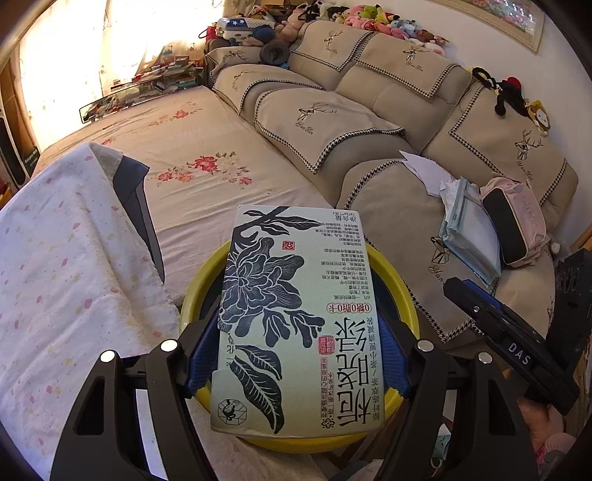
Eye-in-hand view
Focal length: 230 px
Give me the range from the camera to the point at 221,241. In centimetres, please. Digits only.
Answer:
77.5
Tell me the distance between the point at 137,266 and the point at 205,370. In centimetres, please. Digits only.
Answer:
18.0
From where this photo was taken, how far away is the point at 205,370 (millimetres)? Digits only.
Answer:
72
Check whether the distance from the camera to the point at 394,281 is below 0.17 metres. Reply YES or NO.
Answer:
NO.
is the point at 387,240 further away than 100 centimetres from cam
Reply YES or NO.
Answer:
NO.
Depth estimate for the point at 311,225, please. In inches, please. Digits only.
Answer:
4.6
